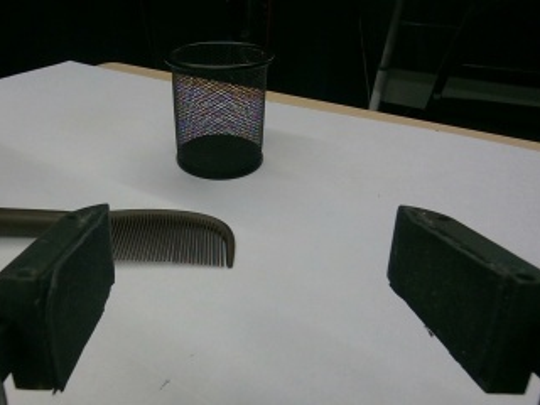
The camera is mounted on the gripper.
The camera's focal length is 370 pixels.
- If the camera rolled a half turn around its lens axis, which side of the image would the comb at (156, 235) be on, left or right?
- right
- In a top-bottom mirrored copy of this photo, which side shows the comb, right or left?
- left
